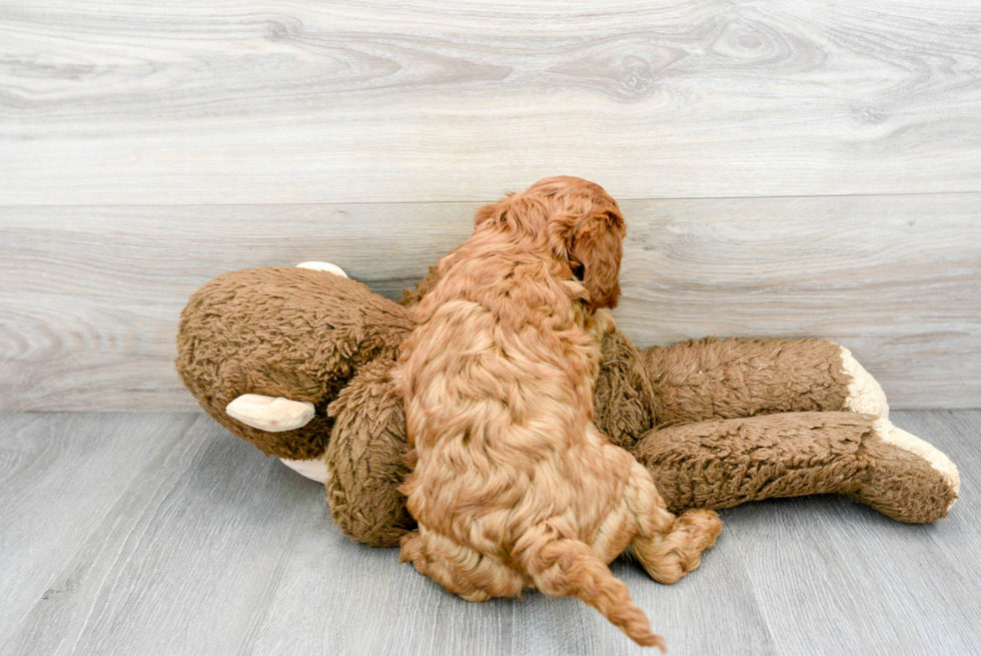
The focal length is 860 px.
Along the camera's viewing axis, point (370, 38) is 71.7 centimetres out.
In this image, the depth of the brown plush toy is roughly 72.3 centimetres.
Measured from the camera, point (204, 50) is 72.8 centimetres away.
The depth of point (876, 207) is 76.2 centimetres.
